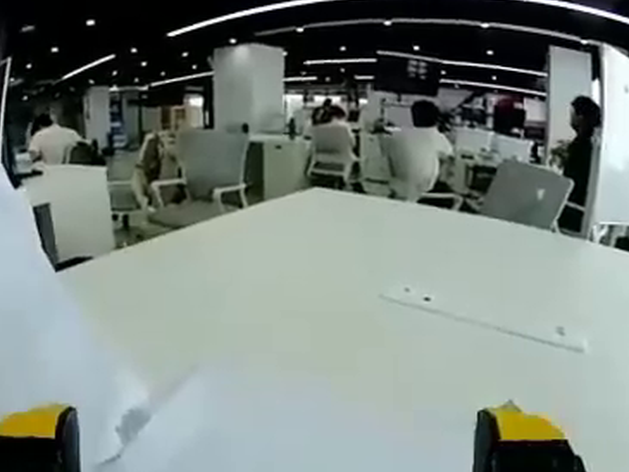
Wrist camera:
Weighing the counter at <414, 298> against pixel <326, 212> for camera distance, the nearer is the counter at <414, 298>.
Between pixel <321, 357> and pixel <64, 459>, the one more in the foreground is pixel <64, 459>.
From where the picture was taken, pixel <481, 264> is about 24 in away.
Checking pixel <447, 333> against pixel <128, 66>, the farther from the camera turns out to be pixel <128, 66>.
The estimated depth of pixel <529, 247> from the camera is 28 in.
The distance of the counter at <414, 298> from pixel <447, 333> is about 4 in.
